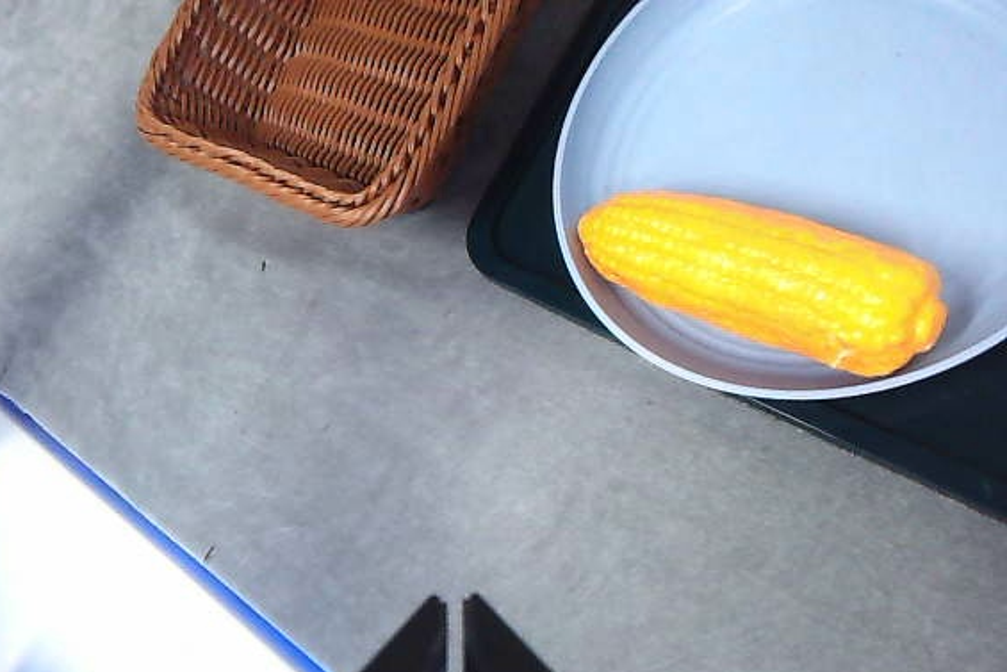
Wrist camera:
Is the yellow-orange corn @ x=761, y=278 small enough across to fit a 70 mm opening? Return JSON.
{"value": true}
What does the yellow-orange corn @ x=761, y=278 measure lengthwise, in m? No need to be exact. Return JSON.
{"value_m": 0.13}
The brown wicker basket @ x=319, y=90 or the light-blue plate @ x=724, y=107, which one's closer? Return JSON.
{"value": "light-blue plate"}
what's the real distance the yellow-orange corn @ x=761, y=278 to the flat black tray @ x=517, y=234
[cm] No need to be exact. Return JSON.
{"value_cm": 13}
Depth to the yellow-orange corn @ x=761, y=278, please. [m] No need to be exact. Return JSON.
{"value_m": 0.28}
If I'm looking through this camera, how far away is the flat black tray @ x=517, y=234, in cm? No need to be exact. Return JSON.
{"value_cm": 37}
